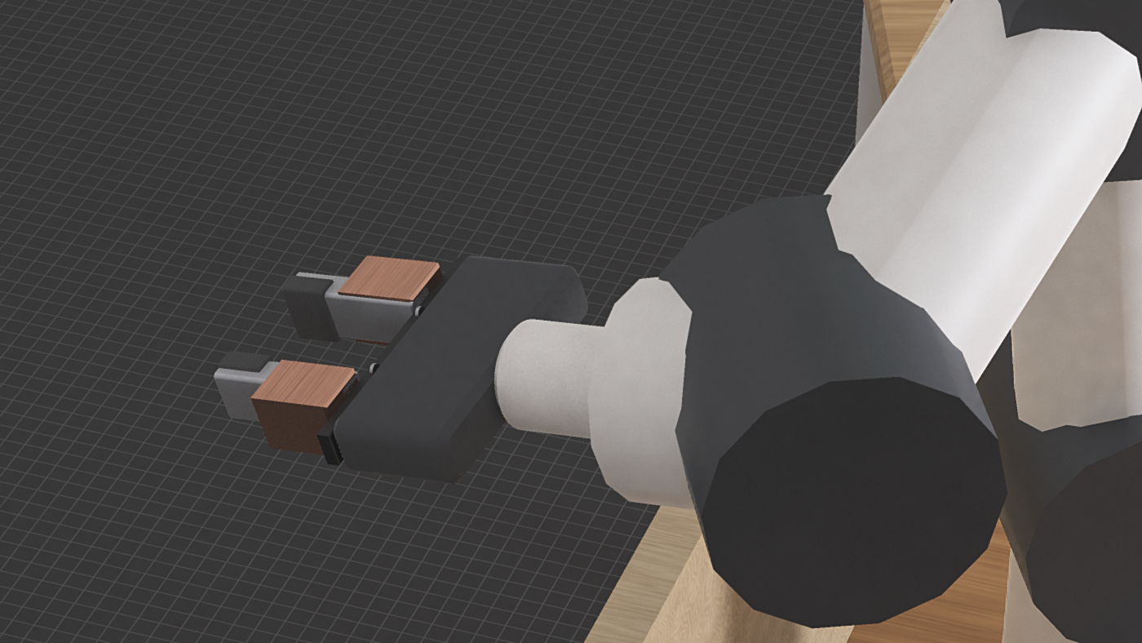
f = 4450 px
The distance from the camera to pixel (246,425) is 3.32 metres.
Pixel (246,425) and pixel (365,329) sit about 1.66 metres from each other.
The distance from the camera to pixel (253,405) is 1.64 metres.
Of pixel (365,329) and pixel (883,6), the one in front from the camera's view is pixel (365,329).
